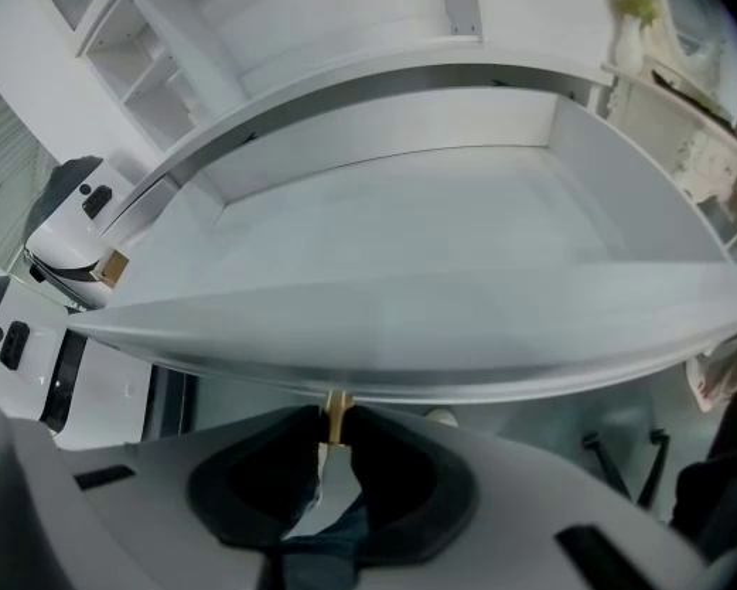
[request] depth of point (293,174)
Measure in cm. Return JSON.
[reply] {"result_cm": 28.9}
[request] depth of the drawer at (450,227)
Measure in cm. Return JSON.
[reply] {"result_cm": 18.1}
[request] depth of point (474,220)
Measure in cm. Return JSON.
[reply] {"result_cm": 17.9}
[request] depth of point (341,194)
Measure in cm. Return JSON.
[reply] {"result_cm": 24.1}
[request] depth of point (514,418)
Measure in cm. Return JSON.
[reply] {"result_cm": 60.5}
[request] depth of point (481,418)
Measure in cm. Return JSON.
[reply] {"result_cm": 63.0}
